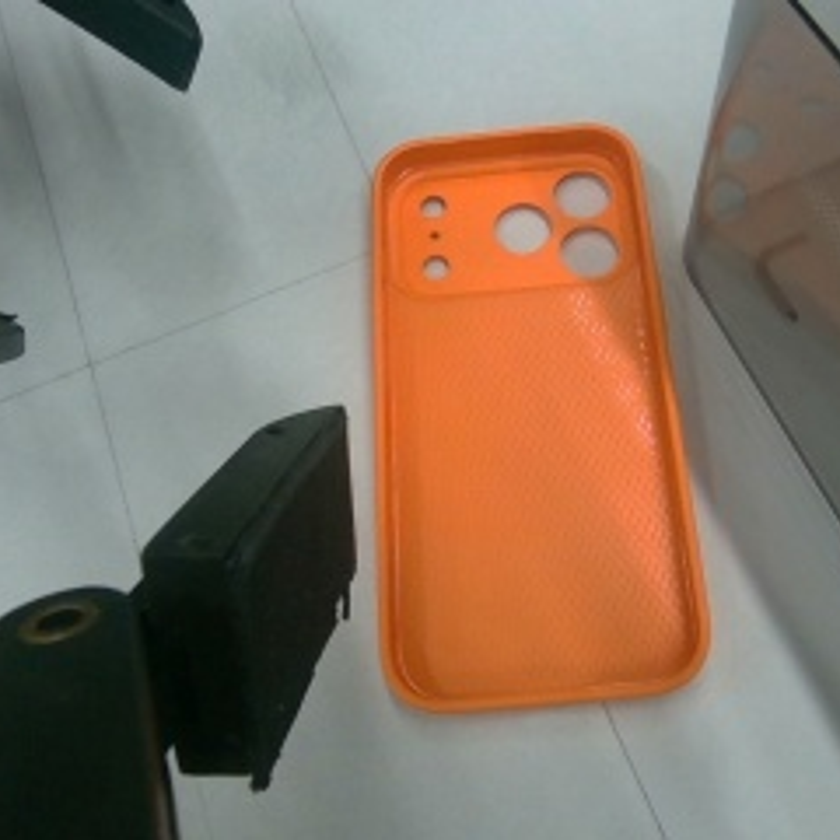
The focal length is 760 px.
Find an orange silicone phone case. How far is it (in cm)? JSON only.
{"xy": [540, 411], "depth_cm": 19.9}
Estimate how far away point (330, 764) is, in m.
0.17
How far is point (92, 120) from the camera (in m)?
0.24
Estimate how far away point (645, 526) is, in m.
0.19
